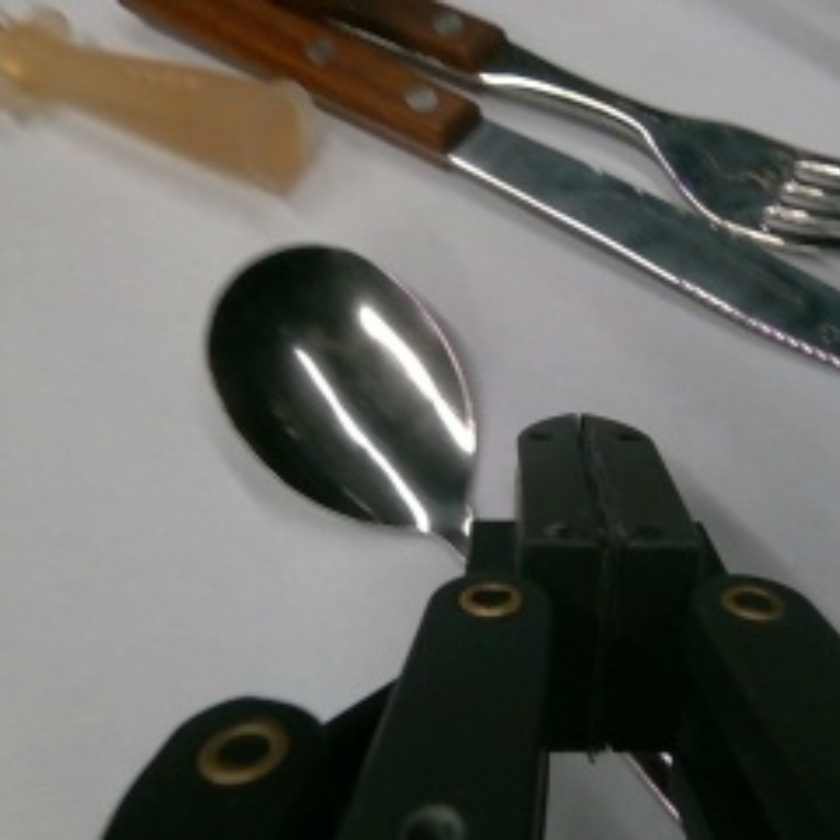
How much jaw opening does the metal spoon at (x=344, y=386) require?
It measures about 4 cm.

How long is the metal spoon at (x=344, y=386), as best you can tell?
I'd guess 5 cm.

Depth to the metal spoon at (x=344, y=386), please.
12 cm, roughly.

